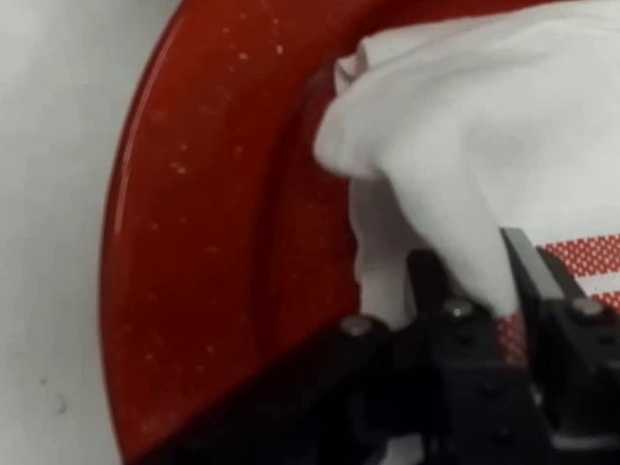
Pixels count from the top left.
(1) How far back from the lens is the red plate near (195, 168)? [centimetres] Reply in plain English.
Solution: It's roughly 16.4cm from the lens.
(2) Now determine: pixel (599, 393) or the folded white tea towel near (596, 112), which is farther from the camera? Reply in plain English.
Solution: My answer is the folded white tea towel near (596, 112).
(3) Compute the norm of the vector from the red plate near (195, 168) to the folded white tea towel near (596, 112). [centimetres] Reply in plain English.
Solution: That's roughly 10.0cm.
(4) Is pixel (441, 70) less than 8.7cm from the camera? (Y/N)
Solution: N
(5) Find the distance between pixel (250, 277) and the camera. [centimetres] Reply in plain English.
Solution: Around 17.1cm.
